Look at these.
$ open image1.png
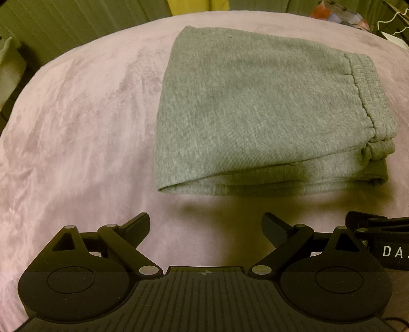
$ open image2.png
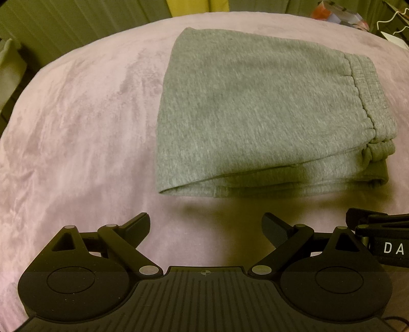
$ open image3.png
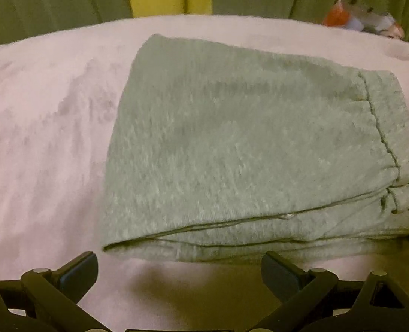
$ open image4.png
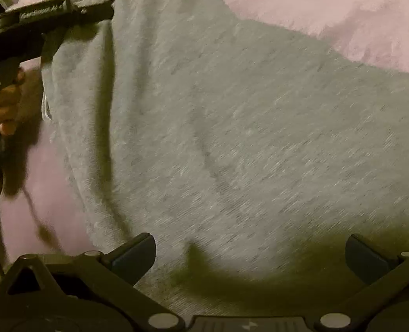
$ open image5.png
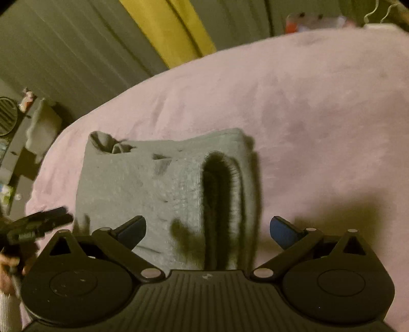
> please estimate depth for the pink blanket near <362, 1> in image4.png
25 cm.
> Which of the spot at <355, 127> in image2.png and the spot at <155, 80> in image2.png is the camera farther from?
The spot at <155, 80> in image2.png.
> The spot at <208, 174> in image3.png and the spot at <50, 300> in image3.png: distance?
17 cm.
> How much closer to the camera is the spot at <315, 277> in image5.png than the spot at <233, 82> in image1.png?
16 cm.
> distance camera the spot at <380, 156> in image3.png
23 cm.
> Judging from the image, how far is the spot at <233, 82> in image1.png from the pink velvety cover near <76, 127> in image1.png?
28 cm.
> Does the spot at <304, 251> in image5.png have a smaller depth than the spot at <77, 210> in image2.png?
Yes.
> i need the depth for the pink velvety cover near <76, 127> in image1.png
29 cm.
